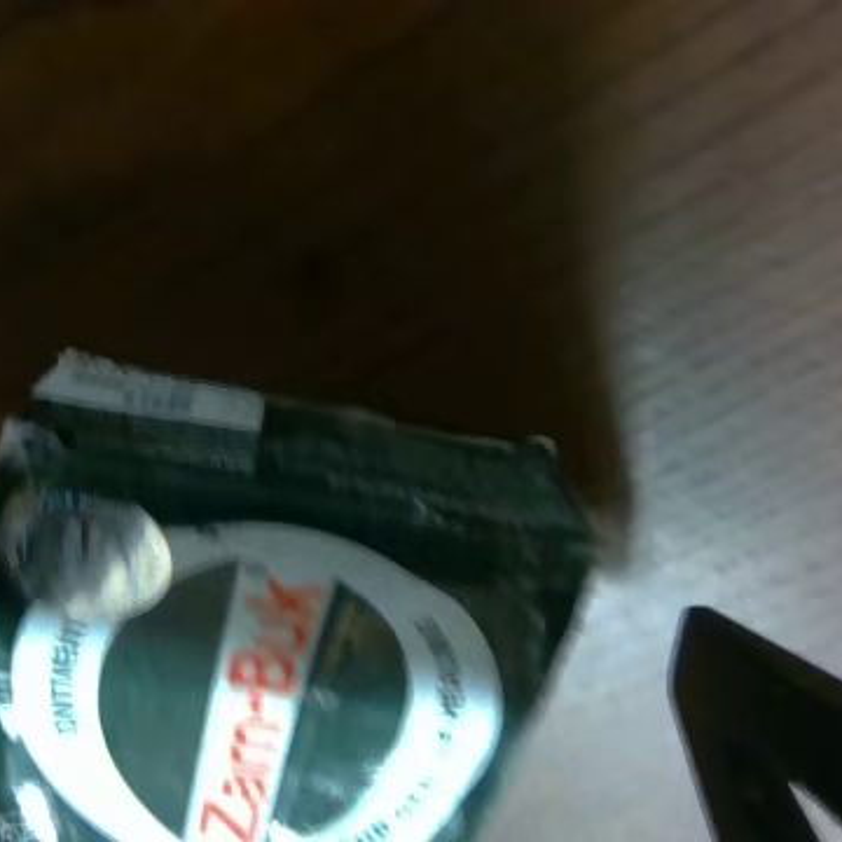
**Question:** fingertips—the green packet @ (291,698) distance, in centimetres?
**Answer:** 1.2 cm.

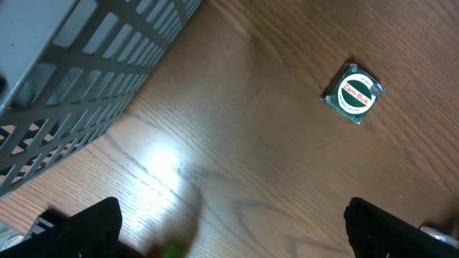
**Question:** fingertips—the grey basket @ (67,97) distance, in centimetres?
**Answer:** 13.1 cm.

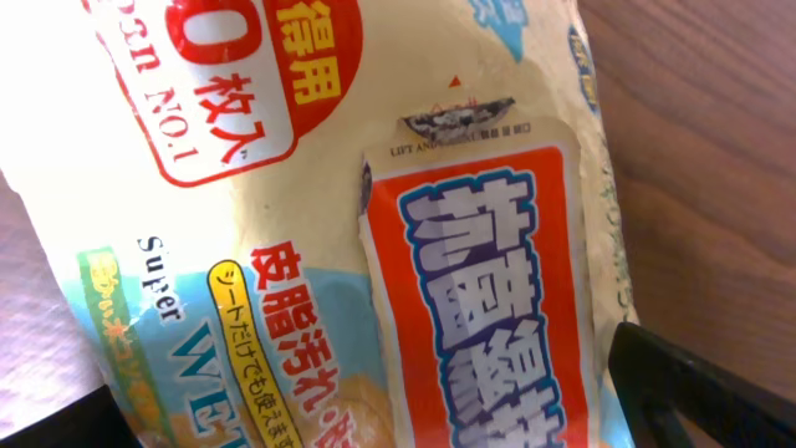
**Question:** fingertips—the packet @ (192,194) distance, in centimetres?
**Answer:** 6.0 cm.

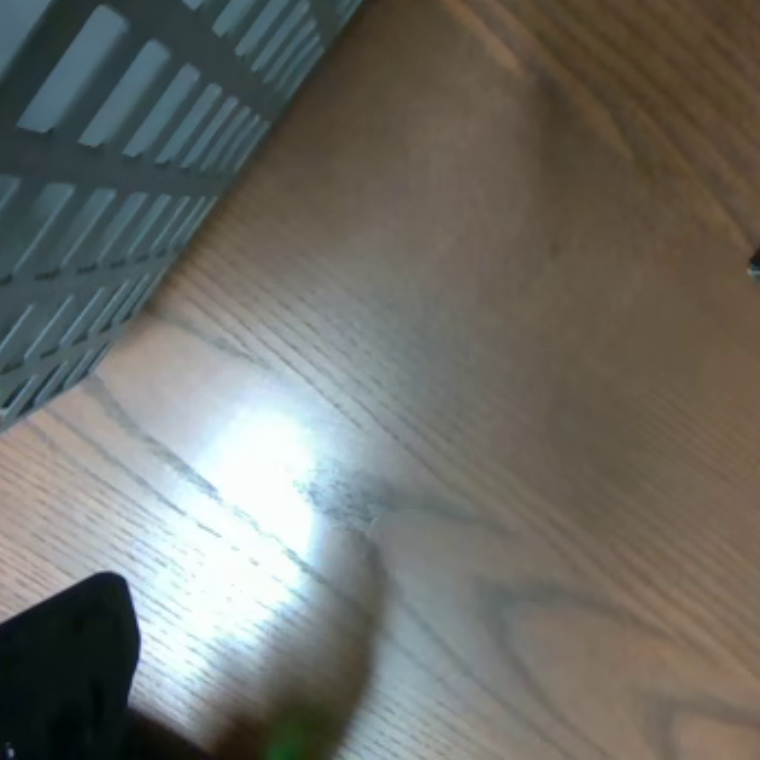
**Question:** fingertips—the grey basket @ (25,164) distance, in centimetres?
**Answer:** 12.3 cm.

